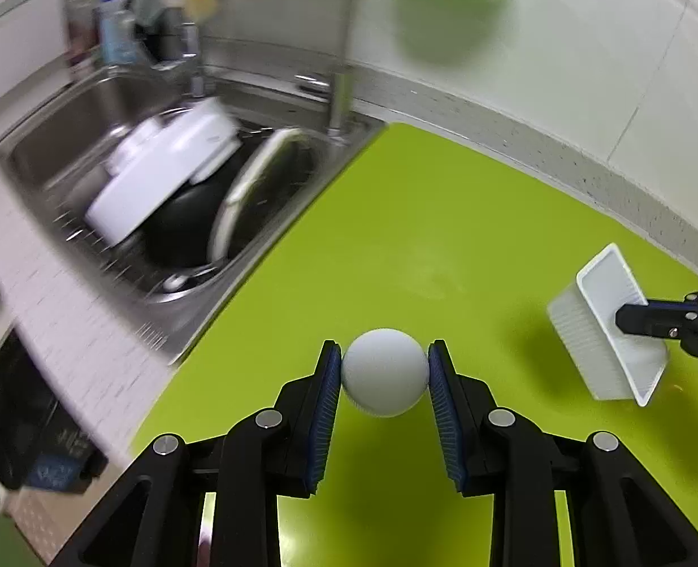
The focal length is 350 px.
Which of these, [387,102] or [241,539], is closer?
[241,539]

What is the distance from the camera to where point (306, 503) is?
19.7 cm

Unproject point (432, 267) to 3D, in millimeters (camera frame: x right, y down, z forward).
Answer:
(77, -15, 313)

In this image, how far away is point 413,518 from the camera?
0.194m

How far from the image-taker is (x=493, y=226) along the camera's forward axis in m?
0.351

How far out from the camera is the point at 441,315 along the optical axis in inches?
11.24

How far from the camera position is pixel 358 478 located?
20.9 centimetres

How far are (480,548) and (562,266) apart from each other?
0.962 feet

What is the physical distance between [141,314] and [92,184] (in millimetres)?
275

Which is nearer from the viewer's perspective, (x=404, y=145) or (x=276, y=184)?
(x=276, y=184)

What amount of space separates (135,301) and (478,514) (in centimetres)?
32.9

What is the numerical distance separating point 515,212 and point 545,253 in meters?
0.065

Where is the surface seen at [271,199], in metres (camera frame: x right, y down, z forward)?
(-0.085, -0.090, 0.363)

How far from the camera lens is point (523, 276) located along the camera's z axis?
12.44 inches

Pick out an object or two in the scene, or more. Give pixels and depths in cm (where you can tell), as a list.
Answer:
- tray (606, 325)
- green mat (437, 235): 33.6 cm
- steel sink (83, 168)
- tall faucet (340, 99): 39.0 cm

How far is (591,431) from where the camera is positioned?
0.744 ft

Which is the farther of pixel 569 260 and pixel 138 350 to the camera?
pixel 569 260

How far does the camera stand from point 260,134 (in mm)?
435
